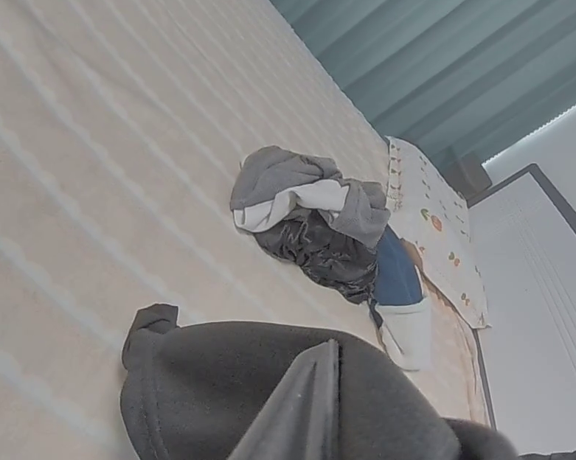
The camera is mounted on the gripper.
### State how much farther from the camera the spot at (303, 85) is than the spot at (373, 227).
47.3 cm

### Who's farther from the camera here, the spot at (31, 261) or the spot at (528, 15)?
The spot at (528, 15)

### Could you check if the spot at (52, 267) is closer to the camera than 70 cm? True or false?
True

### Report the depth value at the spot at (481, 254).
122.2 cm

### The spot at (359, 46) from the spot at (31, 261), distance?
161.9 cm

